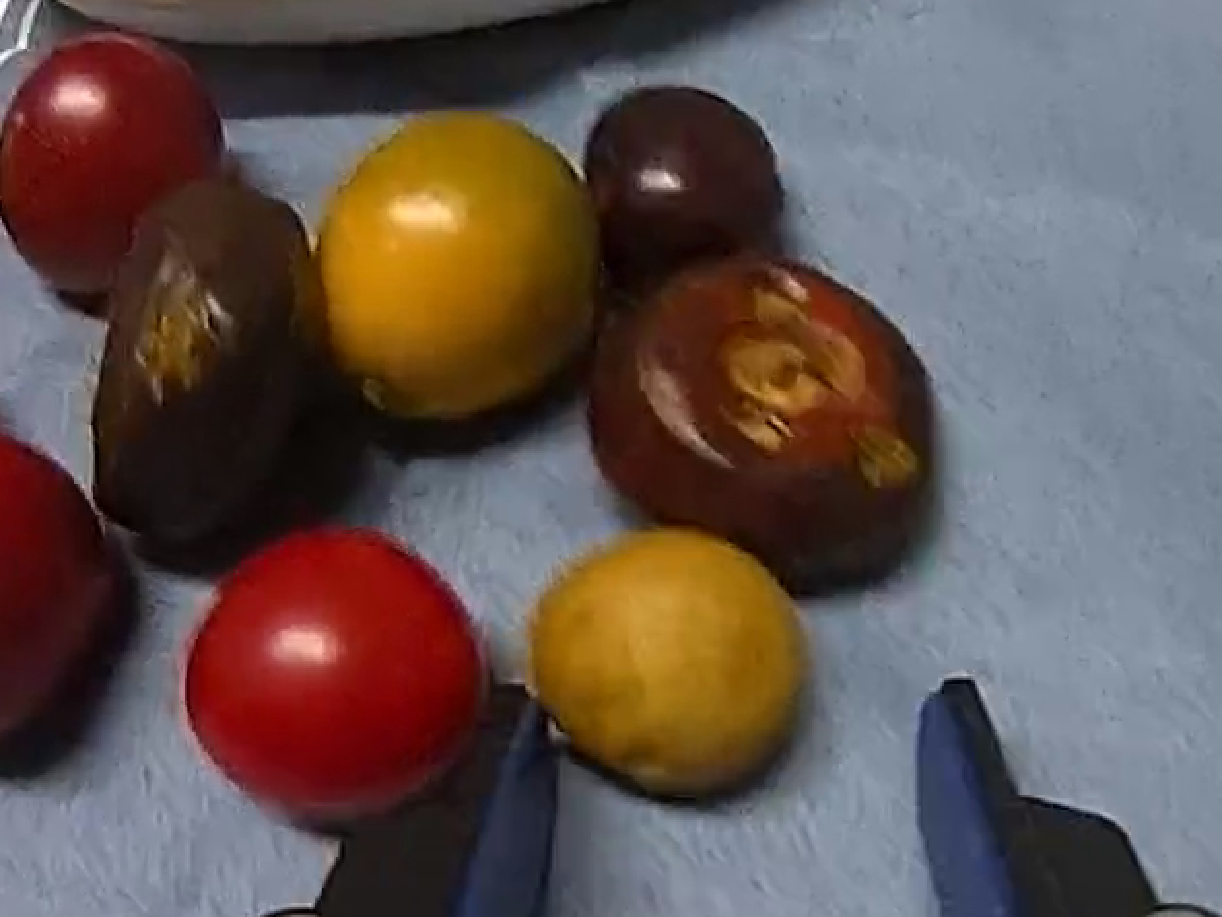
Input: would the yellow-green fruit at x=665, y=651 be more than 1.4 centimetres across
Output: Yes
Input: Along the viewing direction, how far away is the yellow-green fruit at x=665, y=651? Round it. Say it as you would aloud.
Output: Eleven centimetres
